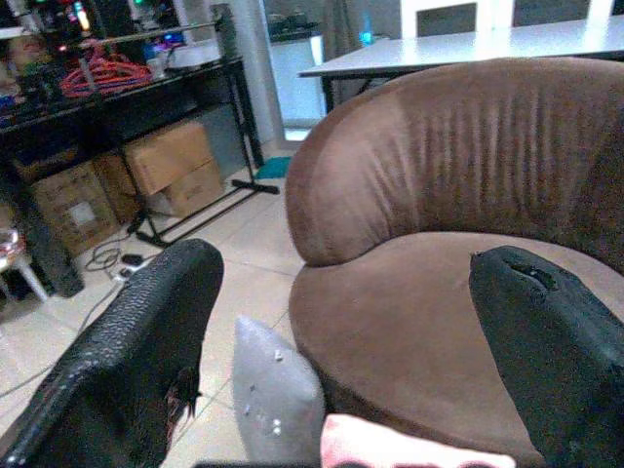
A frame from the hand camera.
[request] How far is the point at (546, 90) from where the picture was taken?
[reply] The depth is 0.825 metres.
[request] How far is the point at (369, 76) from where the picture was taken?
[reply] The depth is 1.146 metres.
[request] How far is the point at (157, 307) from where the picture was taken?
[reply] The depth is 0.069 metres.
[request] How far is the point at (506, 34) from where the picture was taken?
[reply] The depth is 1.306 metres.
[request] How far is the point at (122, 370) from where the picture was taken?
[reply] The depth is 0.061 metres.
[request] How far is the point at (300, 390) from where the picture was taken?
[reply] The depth is 0.643 metres.
